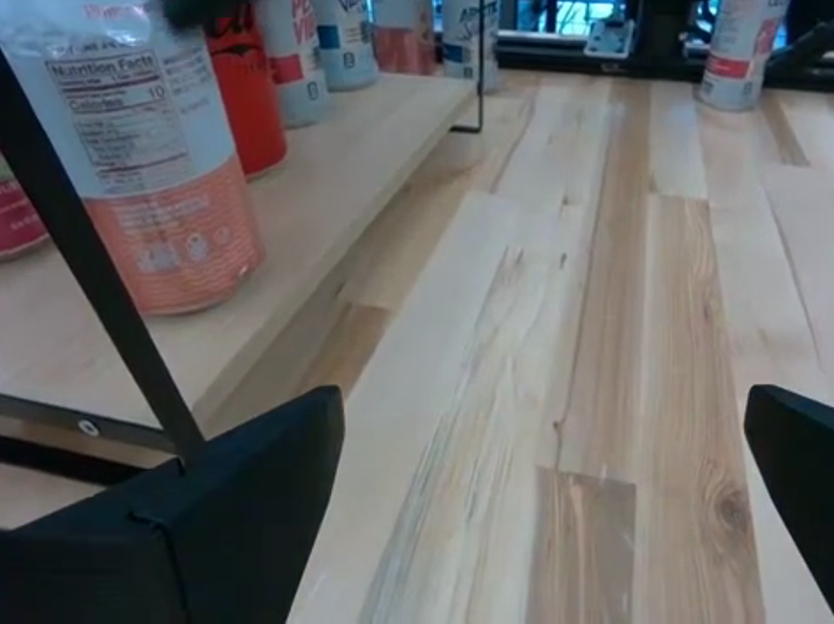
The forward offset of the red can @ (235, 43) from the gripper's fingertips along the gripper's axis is 23.3 cm.
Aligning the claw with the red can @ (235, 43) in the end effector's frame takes 14.7 cm left and 8.7 cm up.
